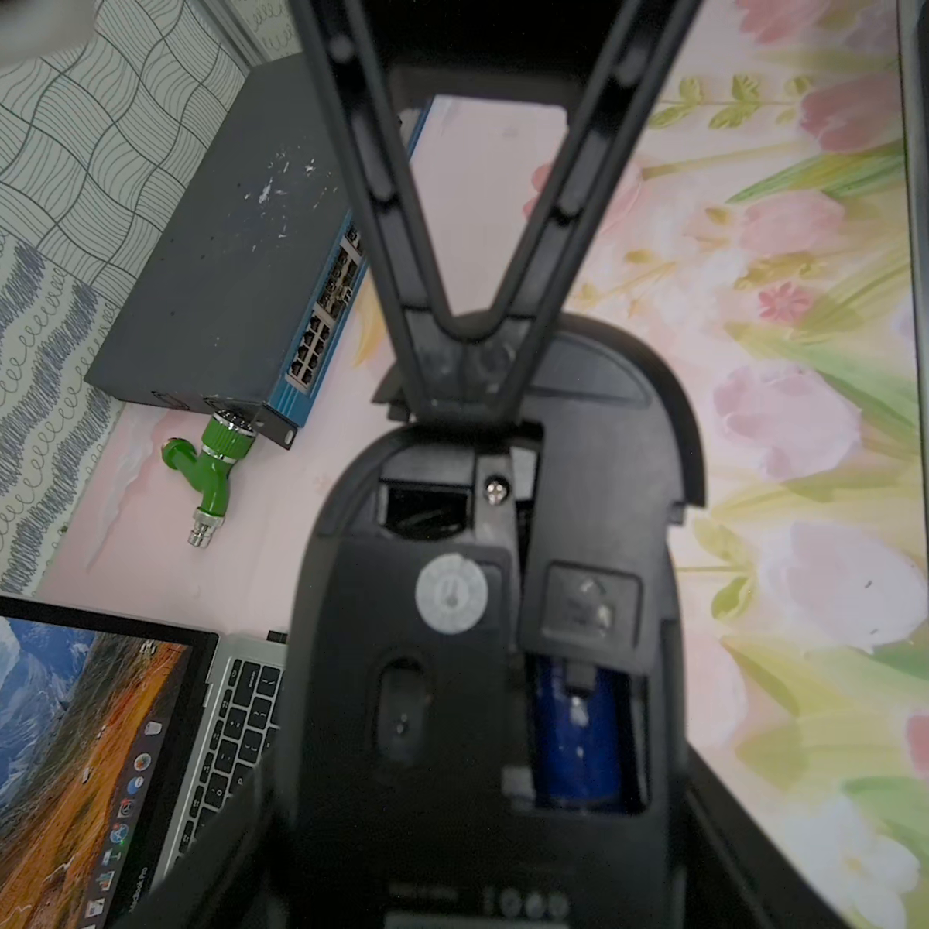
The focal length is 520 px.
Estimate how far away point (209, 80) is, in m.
0.702
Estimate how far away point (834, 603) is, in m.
0.255
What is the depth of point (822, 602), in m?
0.257
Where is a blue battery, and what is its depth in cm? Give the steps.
Position in the image: (577, 740)
Opposite edges: (536, 735), (620, 734)
Size in the image = √((620 − 536)² + (735 − 734)²) = 84 px
Physical size ≈ 1.1 cm
Depth = focal length × physical size ÷ size in the image = 520 × 1.1 ÷ 84 = 6.8 cm
